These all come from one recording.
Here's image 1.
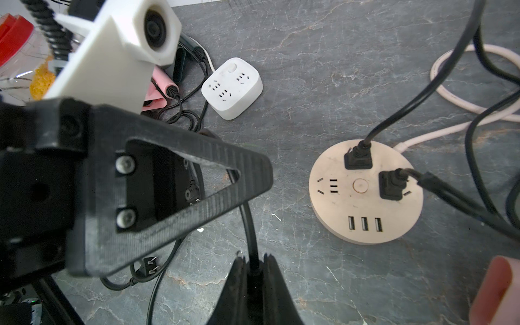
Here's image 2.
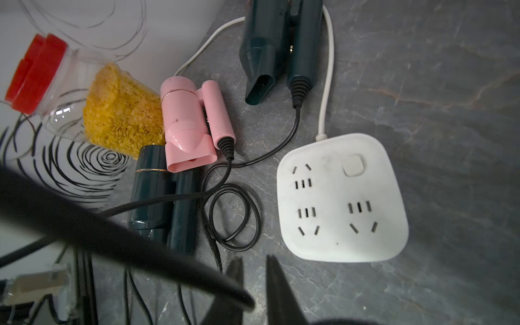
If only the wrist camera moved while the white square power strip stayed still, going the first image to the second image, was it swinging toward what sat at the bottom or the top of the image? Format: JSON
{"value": "the top"}

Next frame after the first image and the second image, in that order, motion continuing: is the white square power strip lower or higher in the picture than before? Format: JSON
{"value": "lower"}

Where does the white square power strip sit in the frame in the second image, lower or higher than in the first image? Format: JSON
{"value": "lower"}

